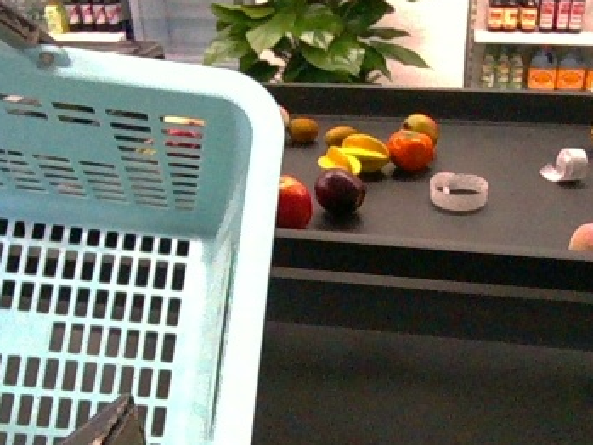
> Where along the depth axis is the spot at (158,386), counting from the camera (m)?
approximately 0.512 m
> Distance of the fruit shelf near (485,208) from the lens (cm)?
approximately 111.7 cm
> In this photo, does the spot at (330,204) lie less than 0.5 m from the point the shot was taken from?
no
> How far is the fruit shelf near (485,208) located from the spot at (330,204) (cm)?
approximately 25.9 cm
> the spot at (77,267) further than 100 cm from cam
no
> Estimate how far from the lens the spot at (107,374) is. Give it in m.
approximately 0.515 m
